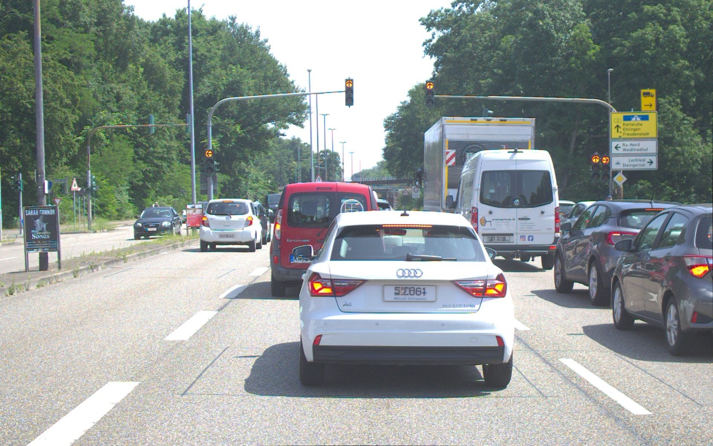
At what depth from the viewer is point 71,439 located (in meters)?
8.06

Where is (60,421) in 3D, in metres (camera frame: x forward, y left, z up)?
(8.69, 2.00, -1.38)

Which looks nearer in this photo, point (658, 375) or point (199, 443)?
point (199, 443)

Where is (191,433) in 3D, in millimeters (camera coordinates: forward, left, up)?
(8248, 1057, -1385)

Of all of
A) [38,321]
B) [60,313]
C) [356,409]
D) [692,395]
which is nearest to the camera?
[356,409]

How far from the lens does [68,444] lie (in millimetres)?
7869

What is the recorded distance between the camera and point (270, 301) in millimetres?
18809

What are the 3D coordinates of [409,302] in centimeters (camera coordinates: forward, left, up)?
(971, -42, -64)

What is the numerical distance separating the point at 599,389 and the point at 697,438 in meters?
2.07

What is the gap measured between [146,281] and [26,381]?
1233 cm

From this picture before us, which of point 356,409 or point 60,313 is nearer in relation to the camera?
point 356,409

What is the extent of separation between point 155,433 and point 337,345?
185 centimetres

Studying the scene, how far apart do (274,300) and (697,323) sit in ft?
27.0

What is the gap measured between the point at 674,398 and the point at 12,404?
5.02 meters

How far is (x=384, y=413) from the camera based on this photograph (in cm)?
908

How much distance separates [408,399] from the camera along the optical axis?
9.73m

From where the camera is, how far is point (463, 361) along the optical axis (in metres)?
9.59

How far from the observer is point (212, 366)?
11413 millimetres

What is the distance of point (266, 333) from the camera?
14339mm

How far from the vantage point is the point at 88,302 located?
18209 mm

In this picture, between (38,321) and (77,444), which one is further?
(38,321)

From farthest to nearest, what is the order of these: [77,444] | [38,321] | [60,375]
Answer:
[38,321] > [60,375] > [77,444]

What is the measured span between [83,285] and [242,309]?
215 inches
